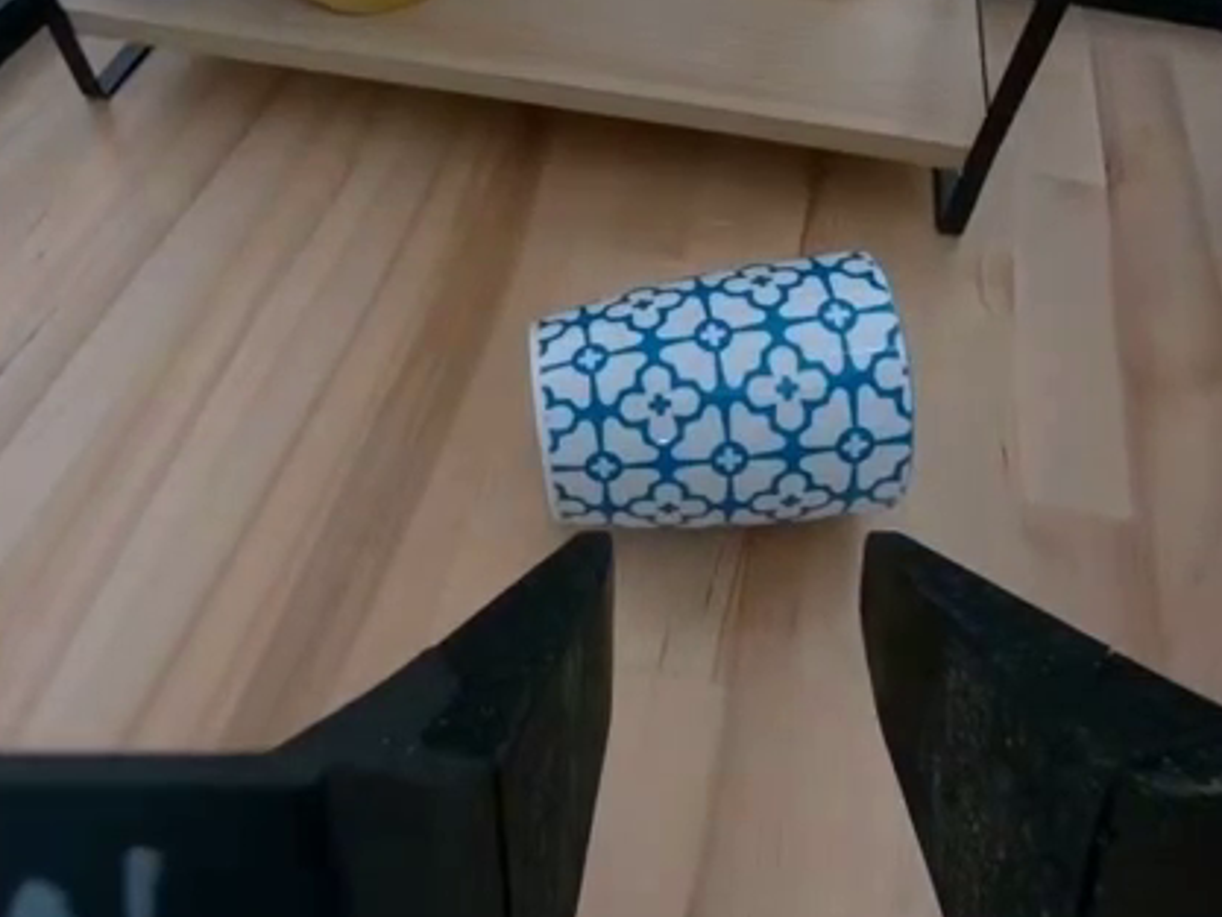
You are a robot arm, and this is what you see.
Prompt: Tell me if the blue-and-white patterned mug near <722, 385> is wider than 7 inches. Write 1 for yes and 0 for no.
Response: 0

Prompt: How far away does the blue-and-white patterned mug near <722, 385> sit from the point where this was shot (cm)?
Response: 26.5 centimeters.

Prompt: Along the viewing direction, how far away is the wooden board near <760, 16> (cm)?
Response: 43.6 centimeters.

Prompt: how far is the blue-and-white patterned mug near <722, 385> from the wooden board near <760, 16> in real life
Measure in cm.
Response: 24.7 centimeters.

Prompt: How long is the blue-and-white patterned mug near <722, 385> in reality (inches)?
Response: 4.1 inches.

